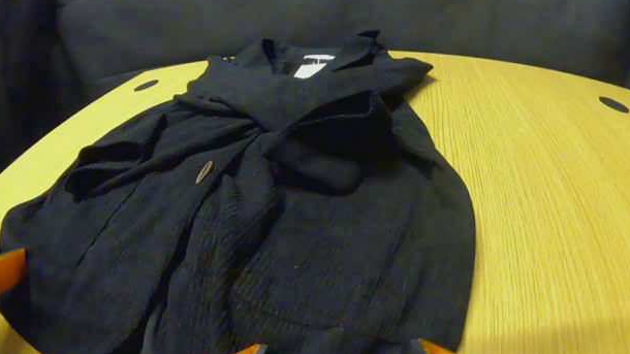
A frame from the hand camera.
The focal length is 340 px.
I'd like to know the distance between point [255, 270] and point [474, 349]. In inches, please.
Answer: 5.2 inches
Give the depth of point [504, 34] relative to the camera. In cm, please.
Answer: 56.8 centimeters
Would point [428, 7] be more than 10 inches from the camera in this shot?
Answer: yes
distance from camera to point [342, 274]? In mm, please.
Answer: 186 millimeters
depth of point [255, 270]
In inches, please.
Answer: 7.5 inches
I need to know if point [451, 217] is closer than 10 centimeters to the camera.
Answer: no
